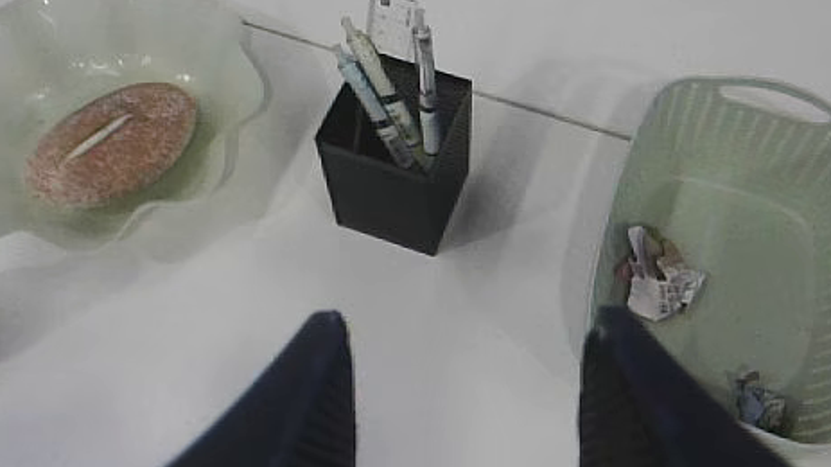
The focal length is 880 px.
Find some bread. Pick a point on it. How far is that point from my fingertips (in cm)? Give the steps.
Where the fingertips would meet: at (463, 332), depth: about 12.1 cm
Bread: at (112, 144), depth: about 55.9 cm
Ahead = object depth - fingertip depth = 55.9 - 12.1 = 43.8 cm
Right of the fingertips: about -22.6 cm
Down from the fingertips: about -2.7 cm
Straight-line distance = sqrt(ahead^2 + right^2 + down^2) = sqrt(43.8^2 + (-22.6)^2 + (-2.7)^2) = 49.4 cm
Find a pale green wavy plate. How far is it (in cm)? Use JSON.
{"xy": [4, 58], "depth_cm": 61.8}
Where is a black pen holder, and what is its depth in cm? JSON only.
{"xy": [393, 169], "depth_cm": 49.6}
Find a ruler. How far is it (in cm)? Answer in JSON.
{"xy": [390, 26], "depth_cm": 52.3}
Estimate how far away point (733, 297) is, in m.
0.565
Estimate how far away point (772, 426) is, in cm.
51.1
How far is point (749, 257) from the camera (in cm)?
57.9
